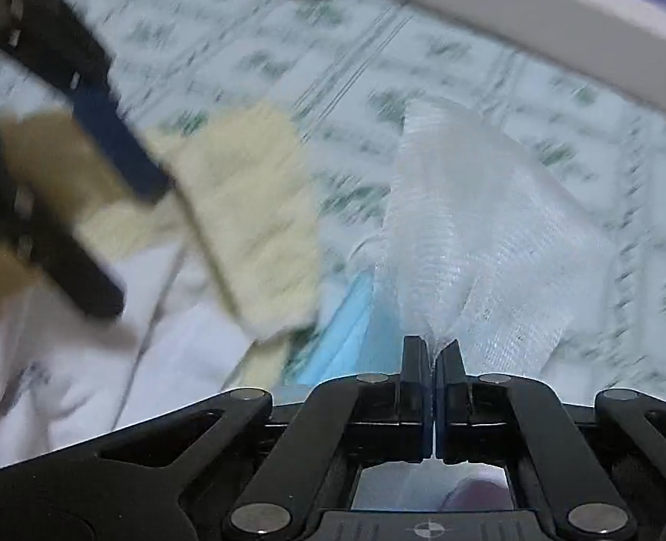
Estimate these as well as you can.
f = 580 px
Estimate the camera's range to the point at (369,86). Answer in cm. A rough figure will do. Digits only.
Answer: 36
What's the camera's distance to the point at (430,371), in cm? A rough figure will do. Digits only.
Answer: 13
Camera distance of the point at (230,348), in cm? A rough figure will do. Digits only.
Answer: 22
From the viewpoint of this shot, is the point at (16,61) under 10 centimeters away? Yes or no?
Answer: no
